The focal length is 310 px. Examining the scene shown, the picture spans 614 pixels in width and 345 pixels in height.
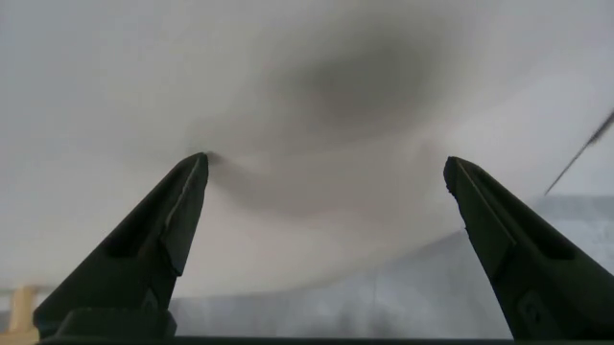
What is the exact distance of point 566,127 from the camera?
0.779ft

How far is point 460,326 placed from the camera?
542mm

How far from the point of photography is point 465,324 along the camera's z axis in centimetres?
53.9

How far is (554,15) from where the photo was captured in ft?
0.461

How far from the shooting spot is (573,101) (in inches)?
8.03

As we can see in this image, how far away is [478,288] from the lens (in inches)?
21.54

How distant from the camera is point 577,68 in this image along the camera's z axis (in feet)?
0.570

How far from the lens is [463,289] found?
21.95 inches

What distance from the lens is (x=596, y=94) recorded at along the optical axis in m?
0.198
